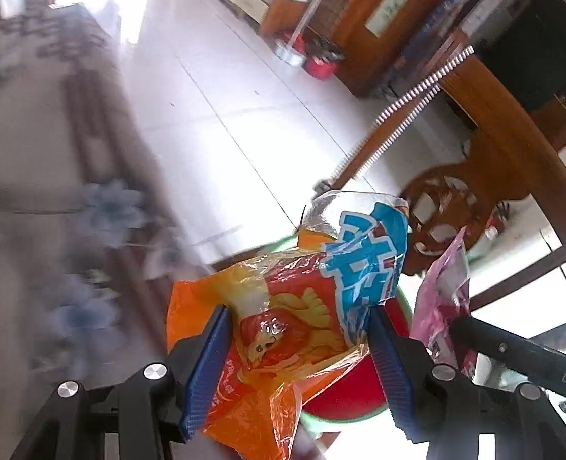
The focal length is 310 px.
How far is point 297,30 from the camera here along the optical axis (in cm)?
180.7

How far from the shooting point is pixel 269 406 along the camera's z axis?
10.7cm

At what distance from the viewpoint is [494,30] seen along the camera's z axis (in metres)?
2.144

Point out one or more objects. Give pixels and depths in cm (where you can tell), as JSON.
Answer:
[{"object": "patterned table", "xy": [23, 159]}, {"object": "orange snack wrapper", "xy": [285, 326], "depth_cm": 10.6}, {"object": "floor", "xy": [209, 48], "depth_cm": 173.1}]

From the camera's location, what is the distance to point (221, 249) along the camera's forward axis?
3.572 ft

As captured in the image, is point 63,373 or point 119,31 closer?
point 63,373

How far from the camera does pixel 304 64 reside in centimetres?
196.8

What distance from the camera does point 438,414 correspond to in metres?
0.059

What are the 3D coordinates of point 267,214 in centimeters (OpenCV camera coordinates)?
(-6.1, -6.2, 124.6)

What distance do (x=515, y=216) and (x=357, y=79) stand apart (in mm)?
1424

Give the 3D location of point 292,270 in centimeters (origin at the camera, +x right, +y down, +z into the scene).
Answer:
(0.3, 1.3, 10.4)

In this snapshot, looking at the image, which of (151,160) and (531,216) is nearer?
(151,160)

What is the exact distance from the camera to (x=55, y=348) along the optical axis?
0.160 metres

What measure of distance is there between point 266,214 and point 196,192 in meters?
0.292

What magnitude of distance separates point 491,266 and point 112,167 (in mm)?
1499

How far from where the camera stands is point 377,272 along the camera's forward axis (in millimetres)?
101

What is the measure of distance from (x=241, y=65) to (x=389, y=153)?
110.1 cm
